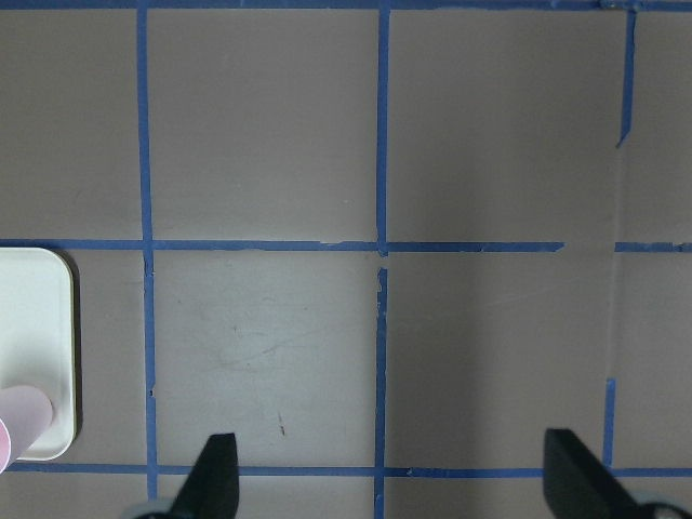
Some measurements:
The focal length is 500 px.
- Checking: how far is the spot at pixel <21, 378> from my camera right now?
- Approx. 525 mm.
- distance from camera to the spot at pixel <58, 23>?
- Approx. 497 mm.
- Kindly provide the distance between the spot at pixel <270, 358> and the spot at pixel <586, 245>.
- Approx. 347 mm.
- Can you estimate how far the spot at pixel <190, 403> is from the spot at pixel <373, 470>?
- Approx. 207 mm.
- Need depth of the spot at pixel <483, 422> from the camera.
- Approx. 531 mm.
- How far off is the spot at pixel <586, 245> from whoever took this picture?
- Approx. 515 mm.
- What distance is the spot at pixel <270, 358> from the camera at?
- Approx. 526 mm.
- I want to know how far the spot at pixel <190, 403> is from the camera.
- Approx. 530 mm.
